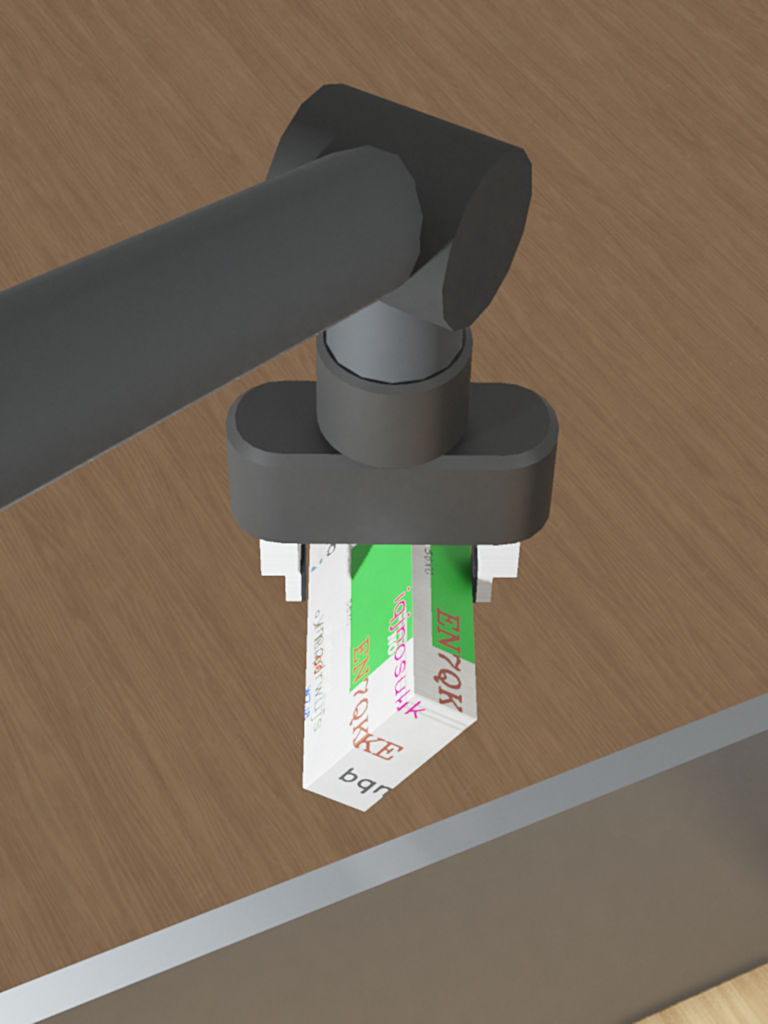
Q1. From where this photo was taken, how far away is the box at (385, 664), in m? Digits only.
A1. 1.0

Q2. Tell me the distance between the camera and the surface at (414, 265). Measure in m. Digits only.
A2. 0.8

Q3. Are the camera and the surface at (253, 268) more than 0.3 m apart? Return a boolean.
A3. True

Q4. Estimate the camera's range to the surface at (357, 171). Measure in m. Digits only.
A4. 0.8

Q5. 7 m — is the surface at (497, 20) closer than that to the camera? Return a boolean.
A5. True

Q6. How much further from the camera does the surface at (122, 74) appear to be than the surface at (298, 716), in m? Digits only.
A6. 1.0

